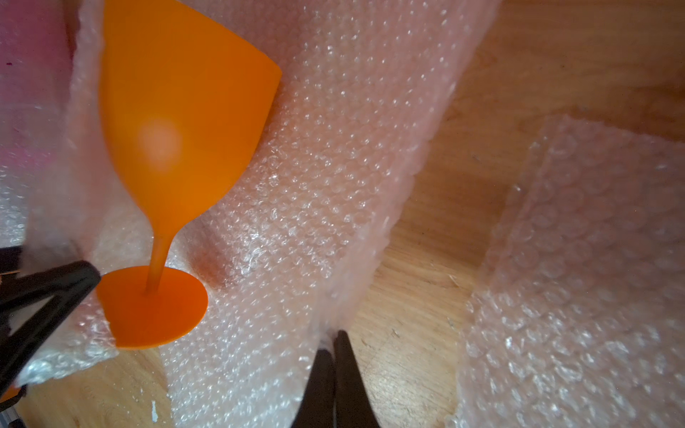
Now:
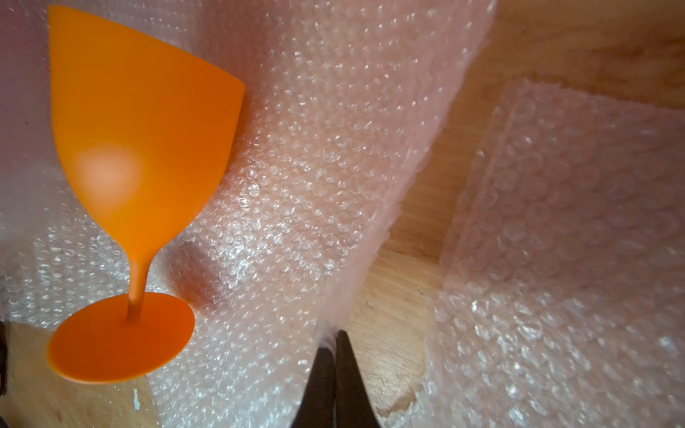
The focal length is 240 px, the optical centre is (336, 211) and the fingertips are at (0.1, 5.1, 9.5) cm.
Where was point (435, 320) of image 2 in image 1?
[467, 355]
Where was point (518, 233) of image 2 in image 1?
[556, 270]
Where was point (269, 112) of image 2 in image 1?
[296, 104]
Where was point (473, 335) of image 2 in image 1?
[507, 372]
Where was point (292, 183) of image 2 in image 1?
[311, 176]
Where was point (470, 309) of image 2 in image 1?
[504, 345]
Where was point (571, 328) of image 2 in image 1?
[613, 372]
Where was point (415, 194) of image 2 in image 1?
[446, 224]
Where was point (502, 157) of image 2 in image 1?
[540, 192]
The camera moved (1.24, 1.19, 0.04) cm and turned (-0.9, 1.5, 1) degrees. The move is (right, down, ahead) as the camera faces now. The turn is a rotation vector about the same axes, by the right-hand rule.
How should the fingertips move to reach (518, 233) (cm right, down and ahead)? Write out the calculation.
Match in image 1: (556, 270)
Lens distortion: small
With the camera's turn undone = (556, 270) rotated by (0.9, -1.5, -1) degrees = (545, 261)
Shift in y = 261 - 233 = 28 px
Pixels from centre = 261 - 211 = 50 px
Depth = (focal length × move down - pixels from centre × move ahead) / shift = (240 × 1.19 - 50 × 0.04) / 28 = (285.6 - 2) / 28 = 283.6 / 28 = 10.1 cm
Right of the camera = (x - centre x) × depth / focal length = (518 - 336) × 10.1 / 240 = 7.7 cm
Down from the camera = (y - centre y) × depth / focal length = (233 - 211) × 10.1 / 240 = 0.9 cm
Offset = (right, down, depth) - fingertips = (7.7, 0.9, 10.1) - (0.1, 5.1, 9.5) = (7.6, -4.2, 0.6) cm
Between the fingers? no
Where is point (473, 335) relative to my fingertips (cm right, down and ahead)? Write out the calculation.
Match in image 1: (507, 372)
Lens distortion: small
With the camera's turn undone = (507, 372) rotated by (0.9, -1.5, -1) degrees = (499, 361)
Shift in x = 499 - 473 = 26 px
Pixels from centre = 499 - 336 = 163 px
Depth = (focal length × move right - pixels from centre × move ahead) / shift = (240 × 1.24 - 163 × 0.04) / 26 = (297.6 - 6.52) / 26 = 291.08 / 26 = 11.2 cm
Right of the camera ≈ 6.4 cm
Down from the camera ≈ 5.4 cm
Offset = (right, down, depth) - fingertips = (6.4, 5.4, 11.2) - (0.1, 5.1, 9.5) = (6.3, 0.3, 1.7) cm
Between the fingers? no
